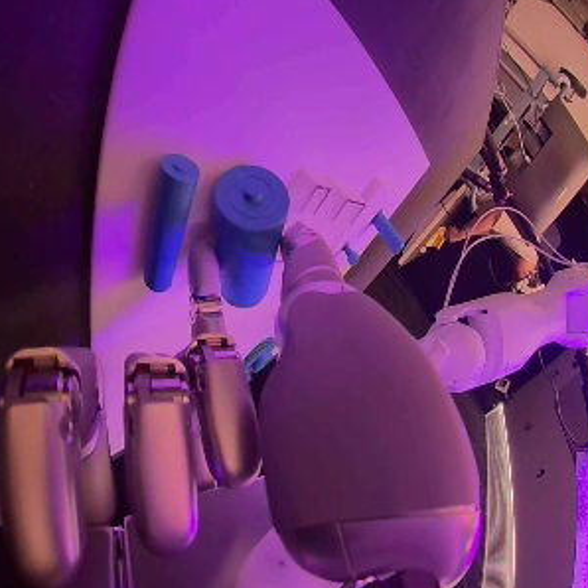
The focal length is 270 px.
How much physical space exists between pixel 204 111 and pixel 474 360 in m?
0.43

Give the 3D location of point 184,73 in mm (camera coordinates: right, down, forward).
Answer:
(-33, -58, 70)

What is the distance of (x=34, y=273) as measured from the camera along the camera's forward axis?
2.76 inches

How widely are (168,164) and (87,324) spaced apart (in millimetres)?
85

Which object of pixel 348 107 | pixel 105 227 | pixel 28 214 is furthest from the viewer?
pixel 348 107

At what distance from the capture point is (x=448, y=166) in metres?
0.46

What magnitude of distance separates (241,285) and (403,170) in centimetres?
23.7

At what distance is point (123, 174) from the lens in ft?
0.25

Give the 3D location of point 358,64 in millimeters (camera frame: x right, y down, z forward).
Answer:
(36, -97, 121)

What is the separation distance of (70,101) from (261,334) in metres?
0.30

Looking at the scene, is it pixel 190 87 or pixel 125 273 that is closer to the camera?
pixel 190 87

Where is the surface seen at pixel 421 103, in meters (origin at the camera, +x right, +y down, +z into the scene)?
(0.115, -0.135, 0.203)

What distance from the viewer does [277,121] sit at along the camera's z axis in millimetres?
114

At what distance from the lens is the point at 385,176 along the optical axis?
0.839 ft

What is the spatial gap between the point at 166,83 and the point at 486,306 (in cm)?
48.7

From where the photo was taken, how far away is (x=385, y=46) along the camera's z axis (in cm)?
12.5

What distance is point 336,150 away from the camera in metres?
0.16

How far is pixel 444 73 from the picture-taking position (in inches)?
7.60

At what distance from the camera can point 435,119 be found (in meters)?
0.25

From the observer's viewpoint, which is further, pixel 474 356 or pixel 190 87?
pixel 474 356

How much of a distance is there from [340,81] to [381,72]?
39 mm

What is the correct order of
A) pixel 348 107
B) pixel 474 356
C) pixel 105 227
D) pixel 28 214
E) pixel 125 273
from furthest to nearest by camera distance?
pixel 474 356 > pixel 348 107 > pixel 125 273 > pixel 105 227 > pixel 28 214

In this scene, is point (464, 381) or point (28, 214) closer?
point (28, 214)
